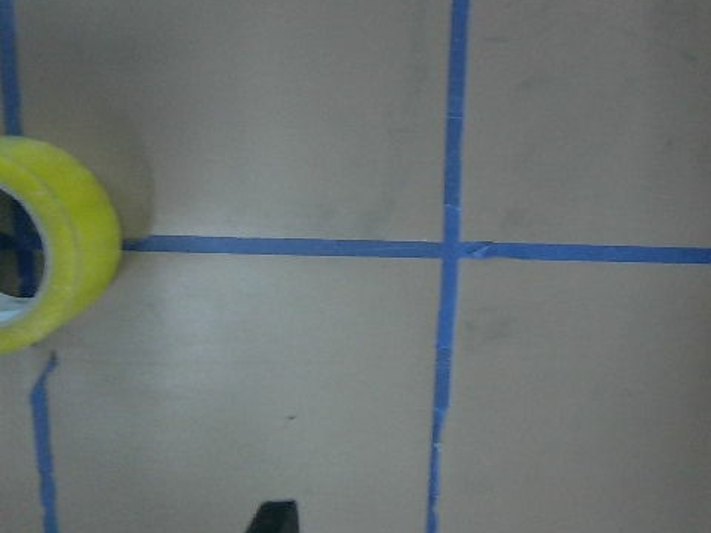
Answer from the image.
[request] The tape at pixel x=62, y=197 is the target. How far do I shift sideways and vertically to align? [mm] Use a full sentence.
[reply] In the plane perpendicular to the gripper's axis, the tool must move to align with the tape at pixel x=62, y=197 by 211 mm to the left and 73 mm up.
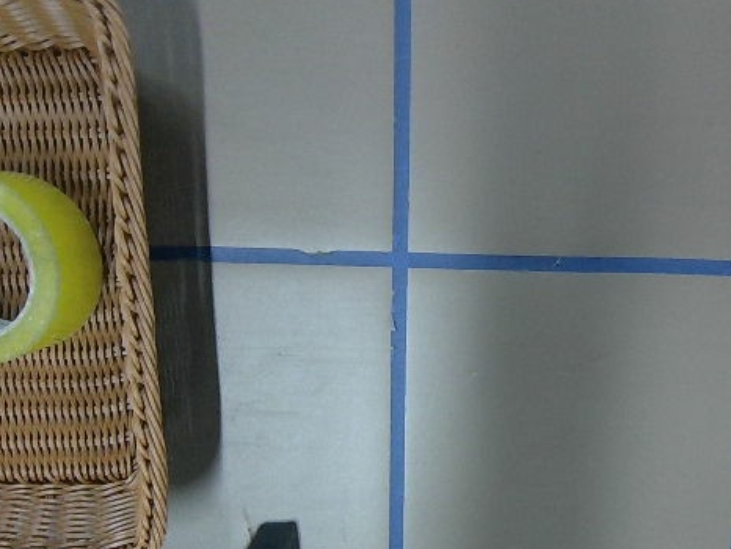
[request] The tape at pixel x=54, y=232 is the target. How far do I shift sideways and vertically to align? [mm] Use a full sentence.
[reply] In the plane perpendicular to the gripper's axis, the tool must move to align with the tape at pixel x=54, y=232 by 246 mm to the left and 60 mm up.
